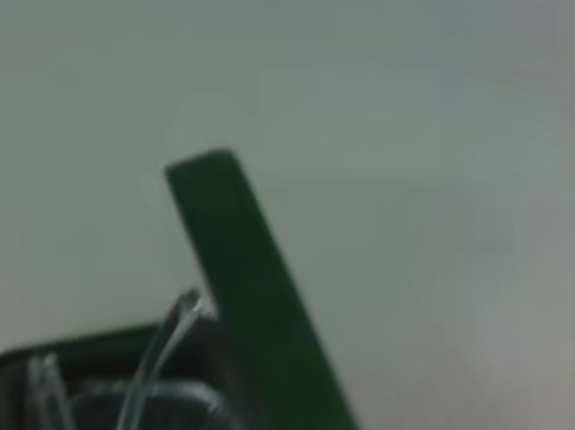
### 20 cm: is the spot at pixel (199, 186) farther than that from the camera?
yes

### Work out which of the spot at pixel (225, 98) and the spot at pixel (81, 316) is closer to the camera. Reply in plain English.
The spot at pixel (81, 316), I think.

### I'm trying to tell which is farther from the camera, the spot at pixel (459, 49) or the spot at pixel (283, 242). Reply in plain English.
The spot at pixel (459, 49) is the farther one.

